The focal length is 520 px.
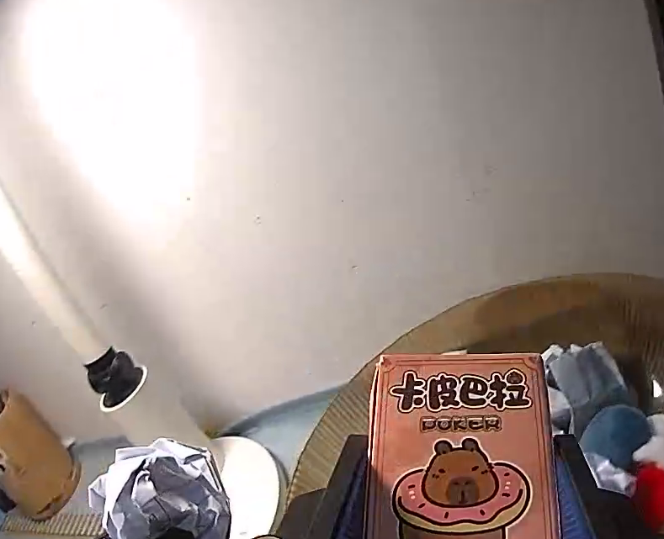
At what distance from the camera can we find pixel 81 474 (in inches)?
19.68

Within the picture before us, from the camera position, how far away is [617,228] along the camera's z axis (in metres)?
0.289

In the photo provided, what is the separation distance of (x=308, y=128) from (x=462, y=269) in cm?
13.3

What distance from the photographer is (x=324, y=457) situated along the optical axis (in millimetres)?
284

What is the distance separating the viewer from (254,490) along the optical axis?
350mm

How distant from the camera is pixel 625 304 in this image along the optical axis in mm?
279

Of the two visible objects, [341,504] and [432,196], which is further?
[432,196]

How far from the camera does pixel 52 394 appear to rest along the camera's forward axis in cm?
48.6

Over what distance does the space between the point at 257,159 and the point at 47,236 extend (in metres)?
0.200

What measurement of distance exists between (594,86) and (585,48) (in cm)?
2.3

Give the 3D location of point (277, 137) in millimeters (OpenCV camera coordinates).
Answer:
(-35, -79, 305)

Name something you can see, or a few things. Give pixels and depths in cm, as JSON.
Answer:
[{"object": "pink capybara poker card box", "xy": [463, 470], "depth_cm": 10.0}]

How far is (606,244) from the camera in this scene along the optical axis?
296 millimetres

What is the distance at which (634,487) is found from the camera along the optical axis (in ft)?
0.567

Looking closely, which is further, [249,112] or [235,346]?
[235,346]

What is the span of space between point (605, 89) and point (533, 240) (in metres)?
0.106

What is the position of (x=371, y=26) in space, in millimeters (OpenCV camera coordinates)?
(15, -132, 261)

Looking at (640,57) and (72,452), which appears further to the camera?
(72,452)
